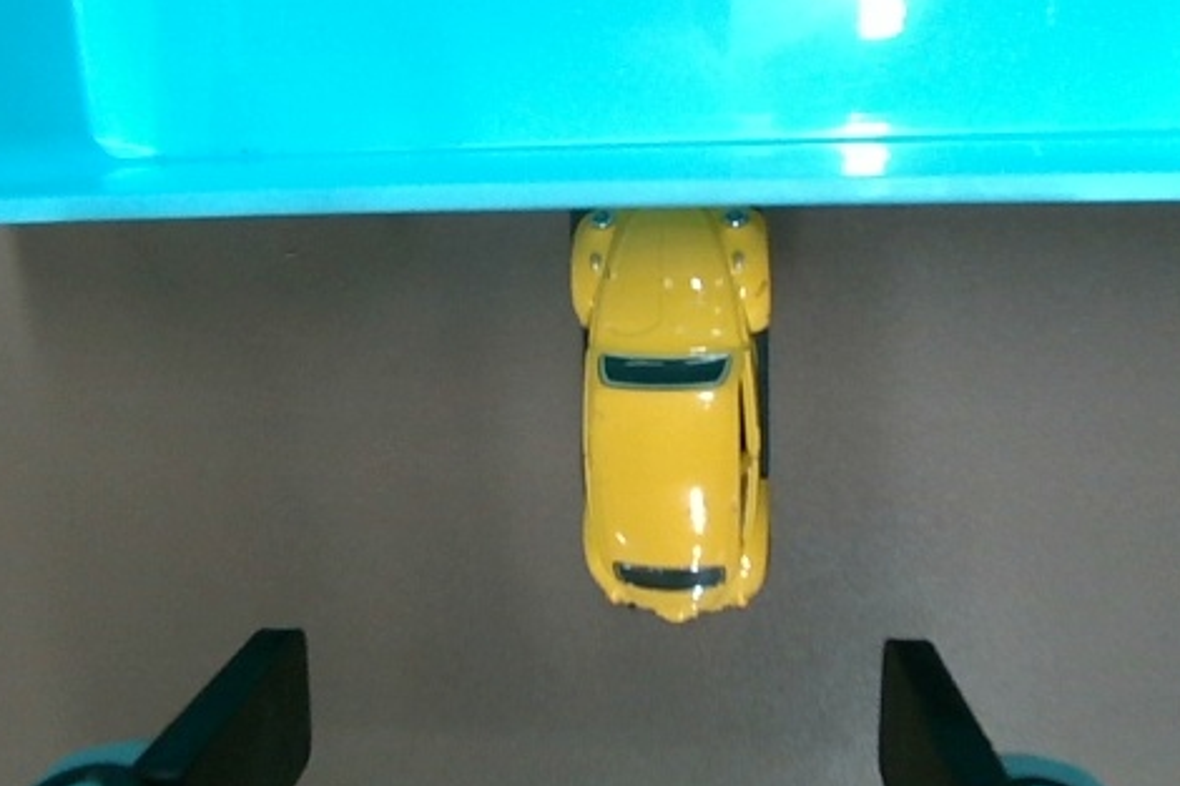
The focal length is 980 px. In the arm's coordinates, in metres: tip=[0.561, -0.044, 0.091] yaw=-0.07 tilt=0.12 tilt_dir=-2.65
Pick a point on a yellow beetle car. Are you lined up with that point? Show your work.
Yellow beetle car: at (676, 440)
Going straight down, the gripper lands at: (642, 549)
Offset right in the image ≈ 0.009 m
Offset up in the image ≈ 0.027 m
Image right, in the arm's axes = (cos(yaw), sin(yaw)) = (cos(-0.07), sin(-0.07)) = (0.998, -0.070)
Image up, in the arm's axes = (-sin(yaw), cos(yaw)) = (0.070, 0.998)
Move = offset right × image right + offset up × image up = 0.009 × (0.998, -0.070) + 0.027 × (0.070, 0.998) = (0.011, 0.026) m
Target = tip + move = (0.561, -0.044) + (0.011, 0.026) = (0.572, -0.018) m
Distance to move = √(0.011² + 0.026²) = 0.028 m
Lined up (within 0.02 m)? 0.028 ≥ 0.02, so no
